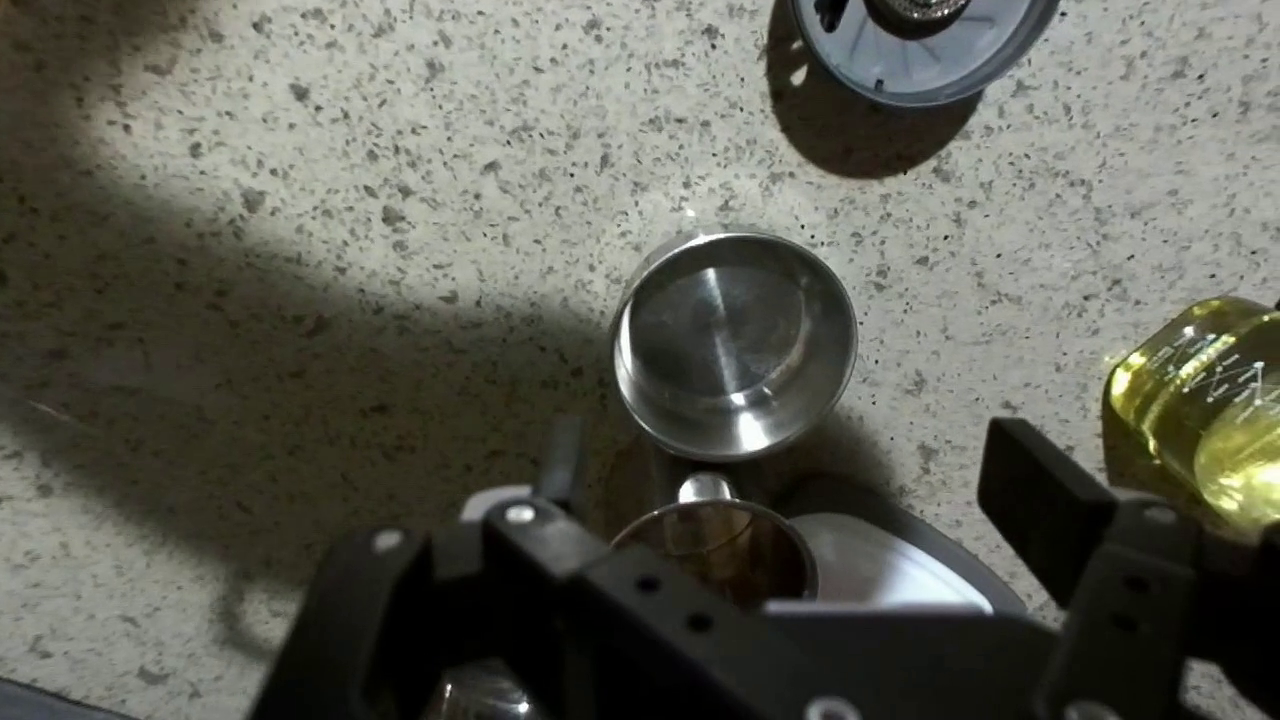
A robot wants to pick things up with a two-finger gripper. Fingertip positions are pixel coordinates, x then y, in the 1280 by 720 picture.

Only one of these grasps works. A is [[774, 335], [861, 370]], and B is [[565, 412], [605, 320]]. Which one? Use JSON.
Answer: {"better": "A", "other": "finger_hits_object"}

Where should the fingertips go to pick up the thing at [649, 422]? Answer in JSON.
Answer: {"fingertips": [[784, 304], [854, 275]]}

